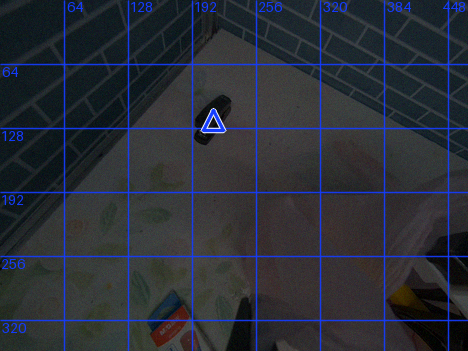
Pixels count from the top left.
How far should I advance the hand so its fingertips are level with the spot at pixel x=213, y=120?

320 mm.

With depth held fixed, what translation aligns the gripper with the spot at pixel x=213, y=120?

Left: 62 mm; up: 35 mm.

